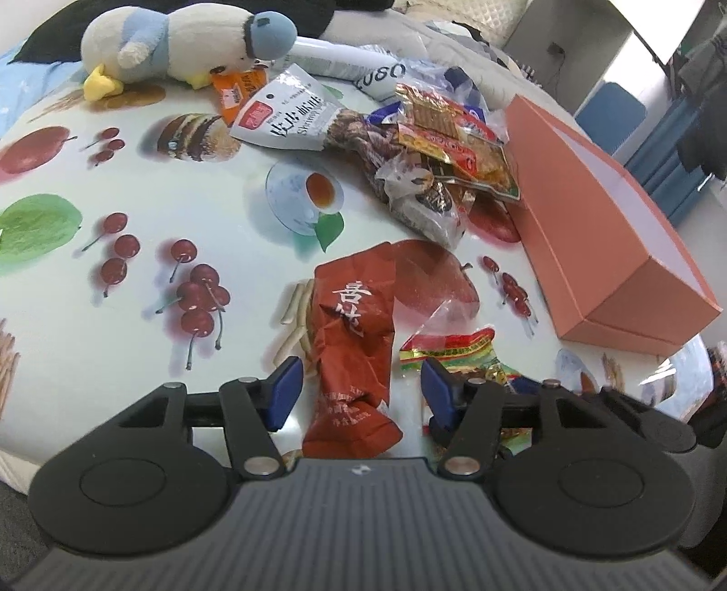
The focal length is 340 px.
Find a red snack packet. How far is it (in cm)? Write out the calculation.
Pixel: (352, 306)
Opposite edges: (312, 350), (391, 350)
Size in pixels = 391 - 312 = 79 px
Real size ≈ 3.8 cm
Distance = focal length · real size / size in pixels = 340 · 3.8 / 79 = 16.4 cm
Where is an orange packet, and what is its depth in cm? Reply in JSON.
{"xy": [236, 87], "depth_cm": 30.9}
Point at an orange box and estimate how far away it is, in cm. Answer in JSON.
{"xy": [619, 280], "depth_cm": 22.1}
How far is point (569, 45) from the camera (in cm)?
142.5
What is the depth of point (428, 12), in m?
1.347
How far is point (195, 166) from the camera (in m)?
0.247
